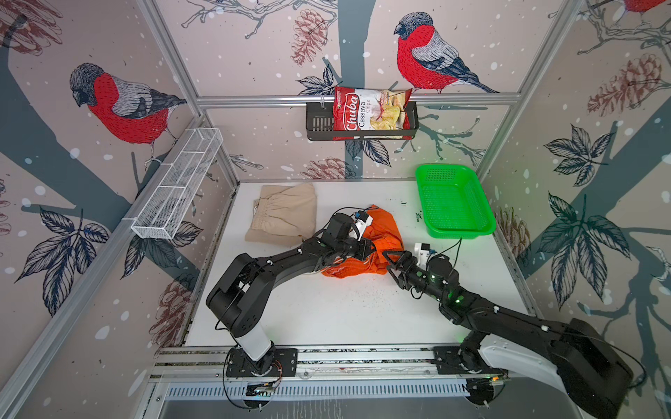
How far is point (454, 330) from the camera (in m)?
0.807
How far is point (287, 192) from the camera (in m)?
1.136
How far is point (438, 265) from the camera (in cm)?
64.5
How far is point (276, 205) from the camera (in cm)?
111.4
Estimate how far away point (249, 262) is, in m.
0.492
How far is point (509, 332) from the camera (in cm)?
52.3
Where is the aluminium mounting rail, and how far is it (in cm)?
(313, 362), 76.2 cm
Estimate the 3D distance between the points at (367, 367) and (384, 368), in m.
0.050
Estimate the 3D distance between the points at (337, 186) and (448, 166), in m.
0.541
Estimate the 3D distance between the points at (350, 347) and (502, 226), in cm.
80.7
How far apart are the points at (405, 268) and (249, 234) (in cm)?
64.5
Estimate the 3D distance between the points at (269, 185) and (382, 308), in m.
0.736
